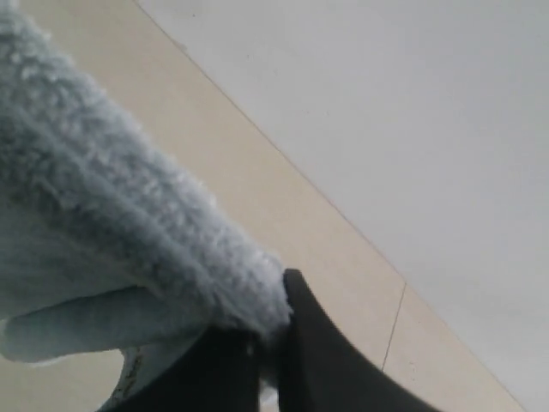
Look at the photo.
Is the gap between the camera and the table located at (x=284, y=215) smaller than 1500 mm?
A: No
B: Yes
B
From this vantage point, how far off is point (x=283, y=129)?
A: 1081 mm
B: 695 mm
B
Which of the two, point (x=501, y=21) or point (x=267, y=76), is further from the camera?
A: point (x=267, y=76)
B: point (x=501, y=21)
A
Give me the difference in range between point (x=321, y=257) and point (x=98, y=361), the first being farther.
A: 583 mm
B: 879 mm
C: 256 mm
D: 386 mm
C
